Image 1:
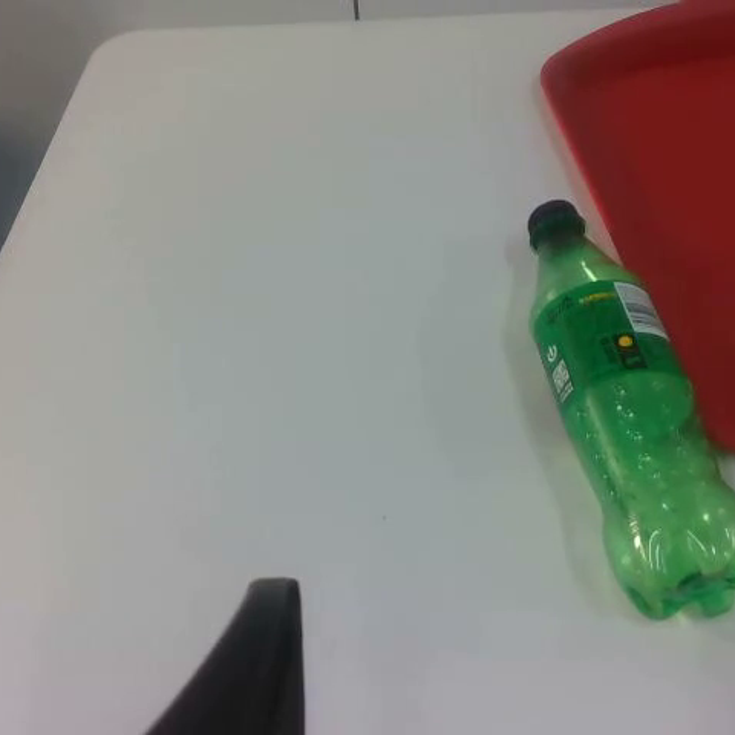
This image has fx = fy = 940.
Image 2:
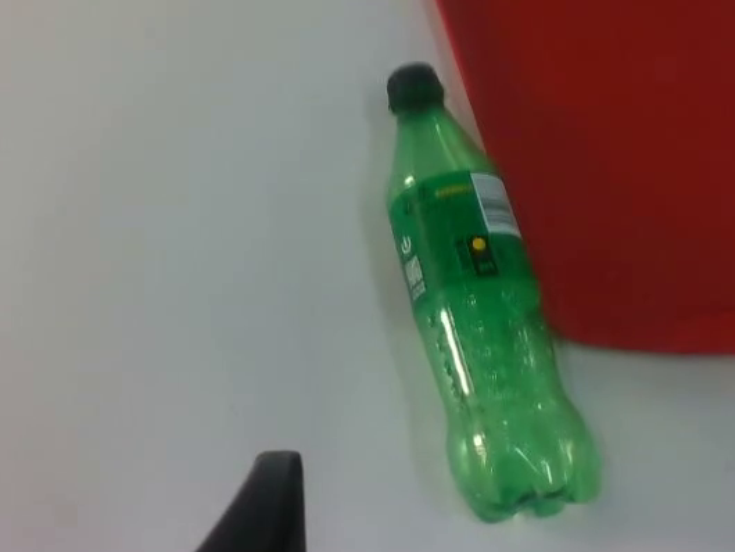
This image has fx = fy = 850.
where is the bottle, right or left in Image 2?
right
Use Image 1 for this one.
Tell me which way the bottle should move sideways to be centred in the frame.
left
